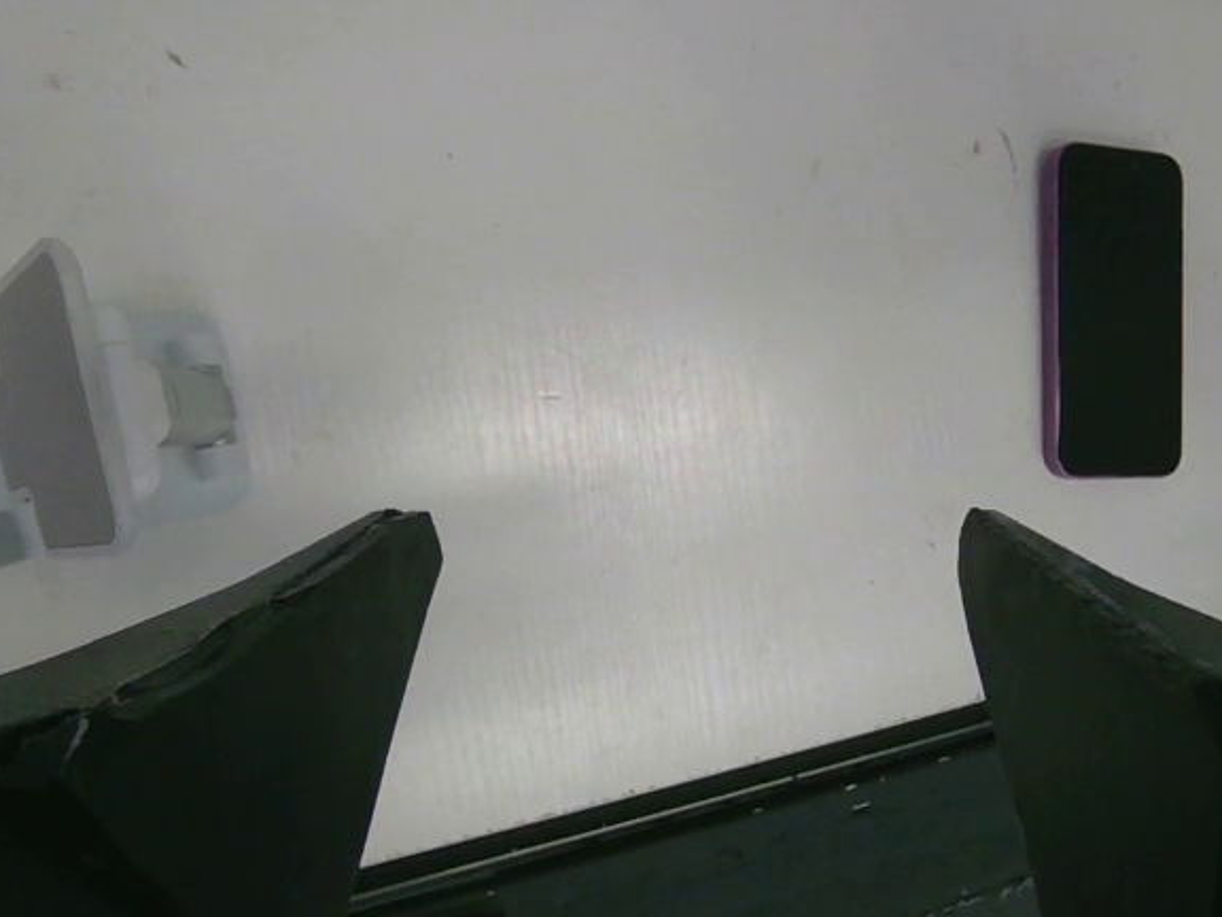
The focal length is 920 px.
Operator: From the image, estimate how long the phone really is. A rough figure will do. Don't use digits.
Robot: fifteen centimetres
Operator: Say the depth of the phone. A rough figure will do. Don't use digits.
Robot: forty-one centimetres
